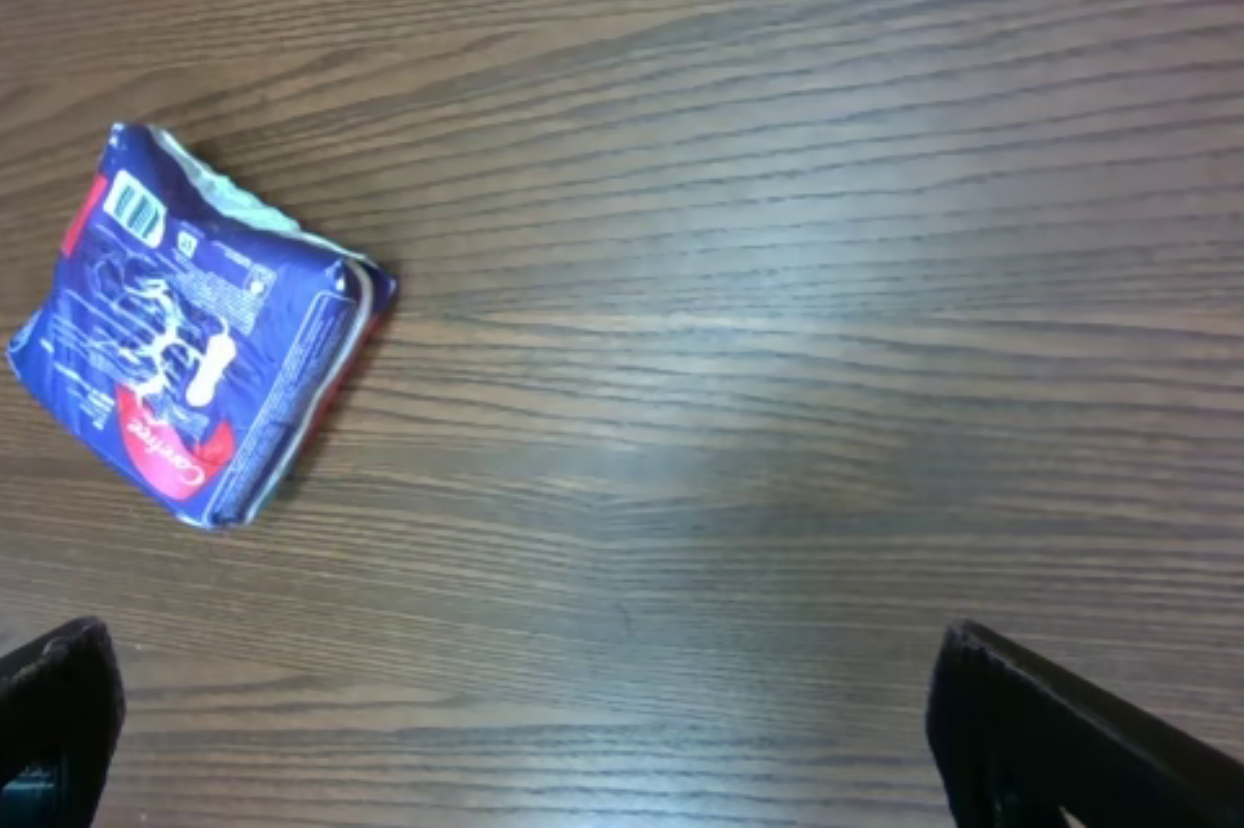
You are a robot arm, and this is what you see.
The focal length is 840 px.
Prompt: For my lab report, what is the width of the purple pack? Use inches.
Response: 5.1

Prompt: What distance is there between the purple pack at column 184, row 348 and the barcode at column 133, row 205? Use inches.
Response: 2.4

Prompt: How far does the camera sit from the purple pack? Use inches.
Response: 13.1

